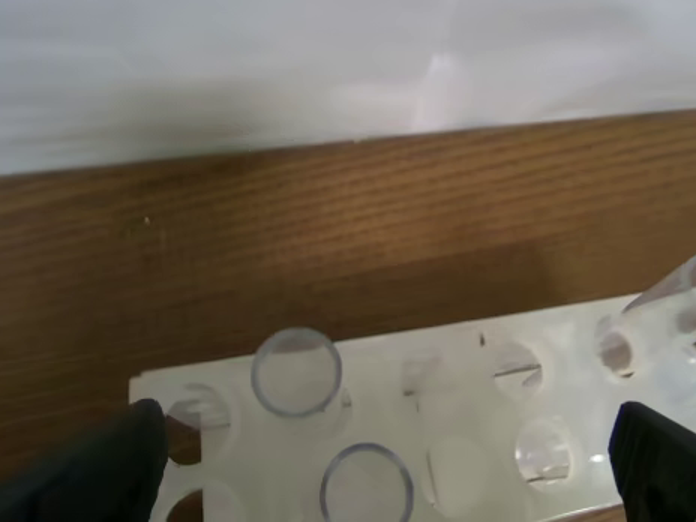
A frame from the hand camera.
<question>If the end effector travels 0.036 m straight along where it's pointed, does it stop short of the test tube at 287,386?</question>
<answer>No.</answer>
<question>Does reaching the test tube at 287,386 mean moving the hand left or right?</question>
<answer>Going by the photo, left.</answer>
